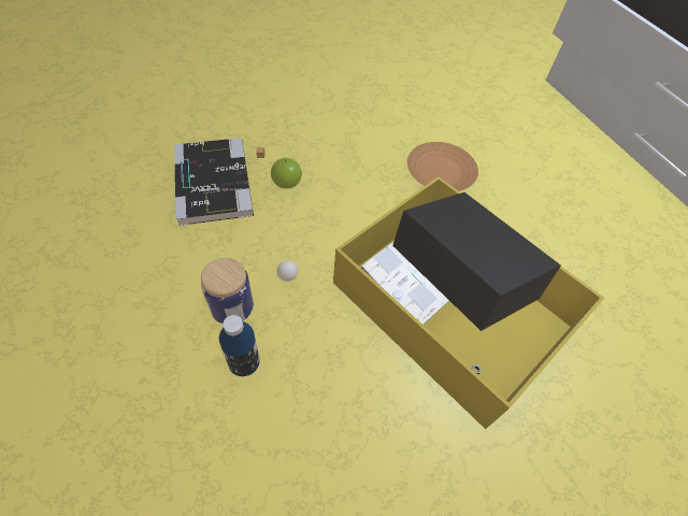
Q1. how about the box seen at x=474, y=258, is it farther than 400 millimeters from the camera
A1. yes

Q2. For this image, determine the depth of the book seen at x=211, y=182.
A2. 1077 millimeters

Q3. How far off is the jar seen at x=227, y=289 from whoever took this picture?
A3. 807 millimeters

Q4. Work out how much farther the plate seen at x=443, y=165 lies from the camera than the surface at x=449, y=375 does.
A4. 385 millimeters

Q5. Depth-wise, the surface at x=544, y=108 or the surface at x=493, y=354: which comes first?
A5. the surface at x=493, y=354

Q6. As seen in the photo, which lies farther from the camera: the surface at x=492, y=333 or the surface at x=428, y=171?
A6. the surface at x=428, y=171

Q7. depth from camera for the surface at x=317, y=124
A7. 1255 millimeters

